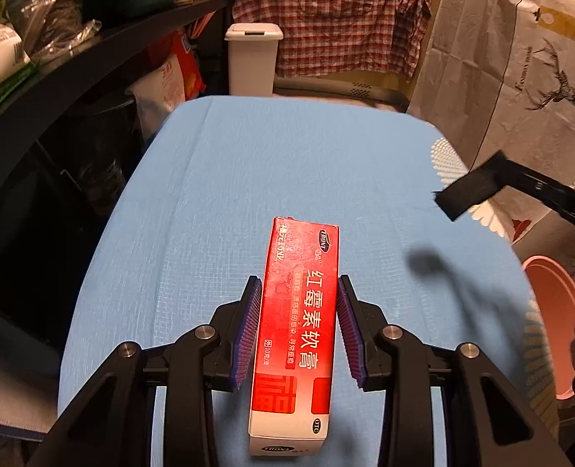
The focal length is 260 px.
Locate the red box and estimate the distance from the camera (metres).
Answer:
(298,323), 0.105 metres

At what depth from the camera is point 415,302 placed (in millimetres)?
205

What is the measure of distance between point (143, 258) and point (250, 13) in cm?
103.9

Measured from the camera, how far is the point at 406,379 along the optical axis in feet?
0.18

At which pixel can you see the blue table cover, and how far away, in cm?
(257, 177), 27.6 cm

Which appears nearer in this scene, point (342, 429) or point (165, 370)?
point (165, 370)

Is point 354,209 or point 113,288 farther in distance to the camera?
point 354,209

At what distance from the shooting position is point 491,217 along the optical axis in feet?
0.90

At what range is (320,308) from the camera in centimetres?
10.9

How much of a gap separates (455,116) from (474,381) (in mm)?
909

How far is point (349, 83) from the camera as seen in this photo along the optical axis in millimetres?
1094

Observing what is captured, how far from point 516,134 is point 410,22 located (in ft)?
2.38

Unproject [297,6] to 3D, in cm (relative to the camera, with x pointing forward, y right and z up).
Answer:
(73.8, 2.5, 86.9)

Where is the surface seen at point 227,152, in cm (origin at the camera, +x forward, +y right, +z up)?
(29.9, -7.2, 9.6)

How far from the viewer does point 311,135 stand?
0.34 meters

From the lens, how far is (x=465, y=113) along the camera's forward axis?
618mm

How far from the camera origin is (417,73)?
888 millimetres

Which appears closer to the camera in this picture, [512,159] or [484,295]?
[484,295]

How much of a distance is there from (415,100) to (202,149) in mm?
999
